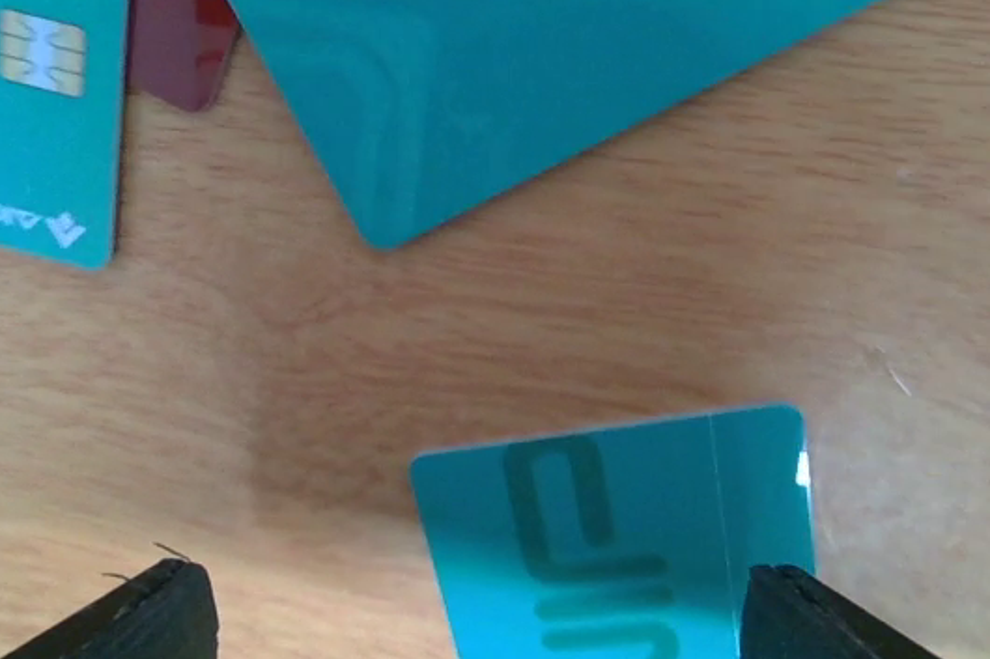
- Which direction, left or right, would you tug the red card at [185, 27] to get it nearer the middle of the image?
- Right.
- If this photo were flipped horizontally, which side of the teal credit card at [596, 549] would the red card at [185, 27] appear on, right or left?
- Right.
- If pixels are streamed from the bottom row upward, does the red card at [185, 27] arrive after the teal credit card at [596, 549]?
- Yes.
